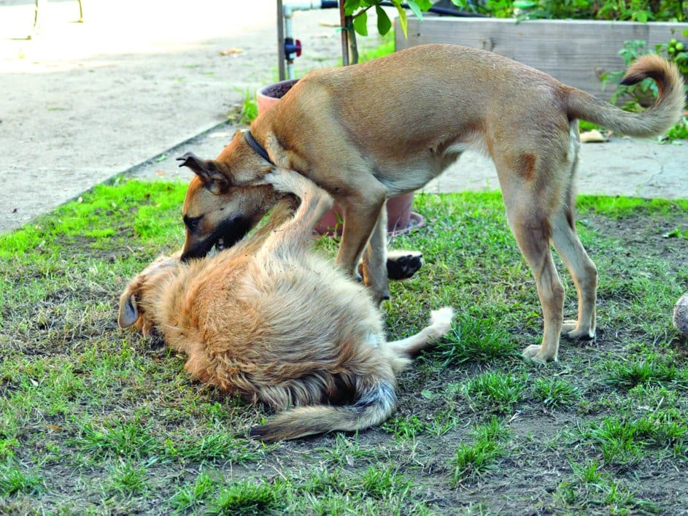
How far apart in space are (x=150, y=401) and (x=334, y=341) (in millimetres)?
862

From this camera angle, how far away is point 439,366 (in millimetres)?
4077

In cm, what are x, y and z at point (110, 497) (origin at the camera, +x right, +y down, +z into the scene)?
(-85, 87, 306)

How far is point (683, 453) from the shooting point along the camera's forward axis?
3.24 meters

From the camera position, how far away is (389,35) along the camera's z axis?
39.3 feet

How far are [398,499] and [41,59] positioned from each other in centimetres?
950

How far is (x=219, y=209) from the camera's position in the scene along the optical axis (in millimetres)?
4590

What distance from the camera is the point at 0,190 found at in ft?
21.7

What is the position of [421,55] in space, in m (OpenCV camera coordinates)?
(0.41, -1.06, 4.40)

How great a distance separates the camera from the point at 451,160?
14.5 ft

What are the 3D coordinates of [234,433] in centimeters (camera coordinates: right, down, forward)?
(-45, 72, 347)

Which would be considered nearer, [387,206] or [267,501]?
[267,501]

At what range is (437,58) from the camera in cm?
432

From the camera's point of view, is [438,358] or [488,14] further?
[488,14]

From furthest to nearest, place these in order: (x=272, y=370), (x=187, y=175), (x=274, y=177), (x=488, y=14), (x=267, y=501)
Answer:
1. (x=488, y=14)
2. (x=187, y=175)
3. (x=274, y=177)
4. (x=272, y=370)
5. (x=267, y=501)

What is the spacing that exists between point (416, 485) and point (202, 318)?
1.37 m

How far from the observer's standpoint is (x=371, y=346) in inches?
150

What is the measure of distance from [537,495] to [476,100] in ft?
6.33

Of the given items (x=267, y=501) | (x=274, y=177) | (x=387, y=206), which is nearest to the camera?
(x=267, y=501)

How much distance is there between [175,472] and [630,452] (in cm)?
175

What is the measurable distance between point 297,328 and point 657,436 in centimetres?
155

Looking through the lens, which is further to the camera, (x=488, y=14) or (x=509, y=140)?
(x=488, y=14)

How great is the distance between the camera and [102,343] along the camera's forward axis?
14.2 ft
